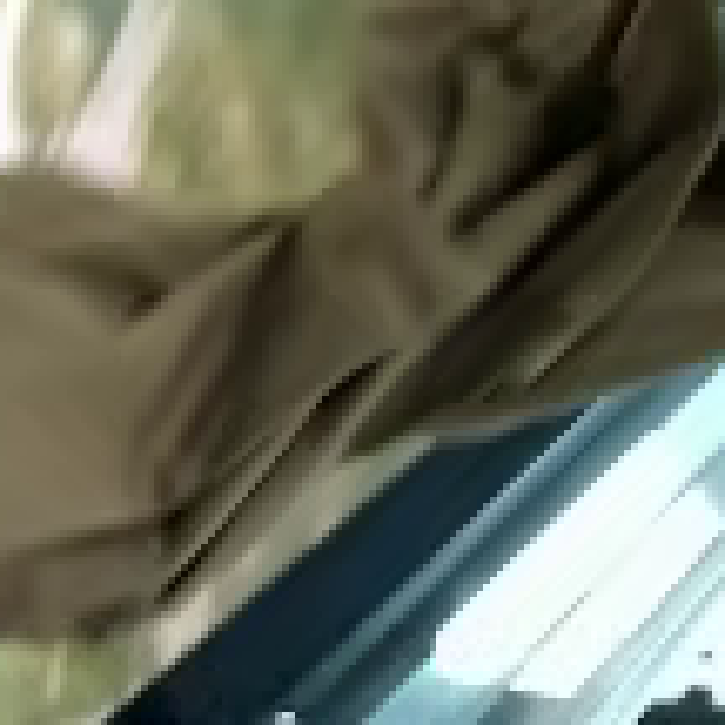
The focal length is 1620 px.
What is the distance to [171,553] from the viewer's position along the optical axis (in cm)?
55.2

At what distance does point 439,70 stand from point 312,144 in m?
0.089

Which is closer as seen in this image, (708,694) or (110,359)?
(110,359)

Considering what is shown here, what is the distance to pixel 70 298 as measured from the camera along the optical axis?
0.521 metres

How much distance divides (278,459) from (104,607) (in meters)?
0.097

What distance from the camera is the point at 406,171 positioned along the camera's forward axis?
660mm

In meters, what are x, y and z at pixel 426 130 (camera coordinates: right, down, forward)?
(0.026, -0.094, 0.672)

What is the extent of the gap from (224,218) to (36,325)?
96 mm

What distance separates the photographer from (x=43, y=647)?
51.1 cm

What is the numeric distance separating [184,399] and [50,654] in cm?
10.1

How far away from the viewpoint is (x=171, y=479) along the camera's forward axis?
551 millimetres

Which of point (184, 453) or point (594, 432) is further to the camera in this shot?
point (594, 432)

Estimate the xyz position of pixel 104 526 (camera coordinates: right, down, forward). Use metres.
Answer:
(-0.085, 0.054, 0.525)

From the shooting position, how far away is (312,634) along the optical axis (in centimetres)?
61.0

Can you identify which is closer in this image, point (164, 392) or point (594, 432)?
point (164, 392)

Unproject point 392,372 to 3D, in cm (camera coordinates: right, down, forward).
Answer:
(1.2, 0.4, 64.6)

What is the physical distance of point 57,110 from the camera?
1.709ft

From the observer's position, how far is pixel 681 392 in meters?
0.824

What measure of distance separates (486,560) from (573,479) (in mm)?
75

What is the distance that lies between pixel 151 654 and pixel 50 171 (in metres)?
0.165

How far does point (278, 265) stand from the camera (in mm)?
596
